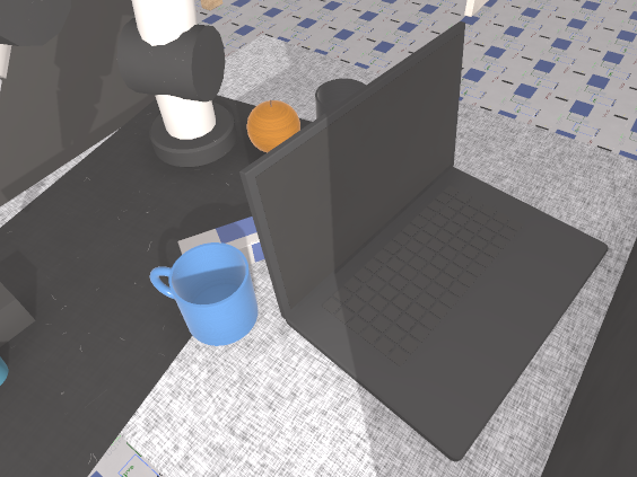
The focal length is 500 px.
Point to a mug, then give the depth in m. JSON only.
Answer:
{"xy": [208, 285], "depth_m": 0.598}

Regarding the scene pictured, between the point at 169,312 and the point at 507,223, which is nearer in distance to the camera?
the point at 169,312

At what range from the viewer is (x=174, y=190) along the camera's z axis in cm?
72.1

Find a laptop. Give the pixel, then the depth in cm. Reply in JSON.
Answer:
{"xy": [412, 252], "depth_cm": 61.7}

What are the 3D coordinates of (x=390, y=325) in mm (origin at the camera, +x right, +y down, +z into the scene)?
(79, 96, 553)

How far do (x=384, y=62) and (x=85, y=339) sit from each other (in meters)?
2.382

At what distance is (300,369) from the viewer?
1.757 feet

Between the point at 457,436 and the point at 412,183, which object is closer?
the point at 457,436

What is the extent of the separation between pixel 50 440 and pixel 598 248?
648 millimetres

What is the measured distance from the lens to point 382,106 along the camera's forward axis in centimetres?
51.9

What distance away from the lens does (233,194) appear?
711 millimetres

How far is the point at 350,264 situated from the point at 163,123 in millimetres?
387

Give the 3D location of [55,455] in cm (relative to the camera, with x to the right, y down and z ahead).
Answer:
(-25.6, 21.1, 48.6)

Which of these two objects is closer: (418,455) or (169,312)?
(418,455)

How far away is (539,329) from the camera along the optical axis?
21.40 inches

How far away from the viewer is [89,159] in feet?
2.532

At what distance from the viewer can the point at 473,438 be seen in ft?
1.552

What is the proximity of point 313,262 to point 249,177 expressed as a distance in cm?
16.2

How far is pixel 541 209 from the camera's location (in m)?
0.673
